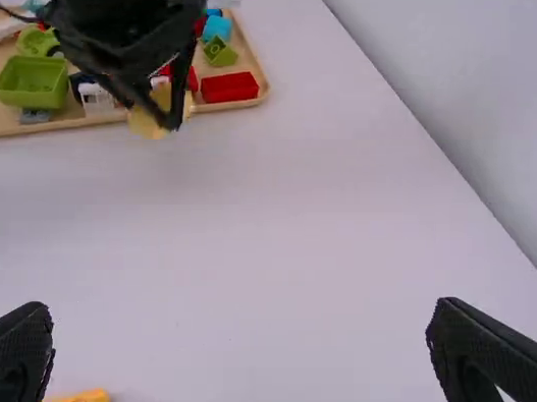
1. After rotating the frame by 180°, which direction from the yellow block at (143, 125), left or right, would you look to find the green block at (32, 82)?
Right
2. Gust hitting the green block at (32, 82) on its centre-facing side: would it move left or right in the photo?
Left
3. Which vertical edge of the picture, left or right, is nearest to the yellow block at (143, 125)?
Left
